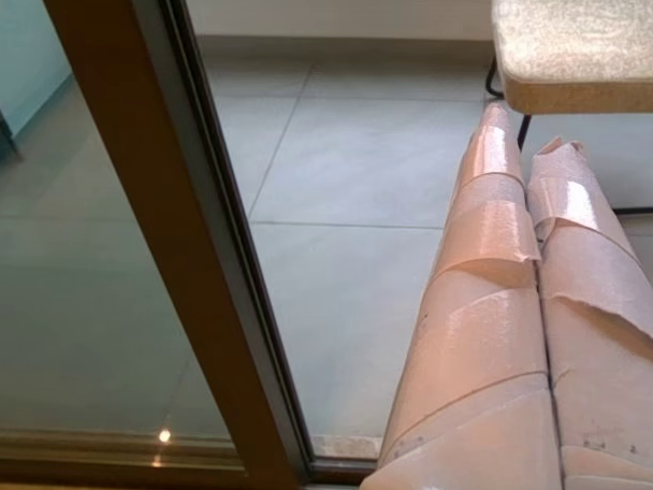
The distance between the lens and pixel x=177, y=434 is 1.21 metres.
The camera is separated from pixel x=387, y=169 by 1.92 metres.
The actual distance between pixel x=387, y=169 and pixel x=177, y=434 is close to 0.96 metres.
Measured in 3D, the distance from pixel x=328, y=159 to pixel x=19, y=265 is 1.12 metres.
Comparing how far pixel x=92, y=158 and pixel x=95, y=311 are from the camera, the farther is pixel x=95, y=311.
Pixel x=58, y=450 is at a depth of 1.31 metres.
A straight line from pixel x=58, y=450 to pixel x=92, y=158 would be 0.71 metres long.
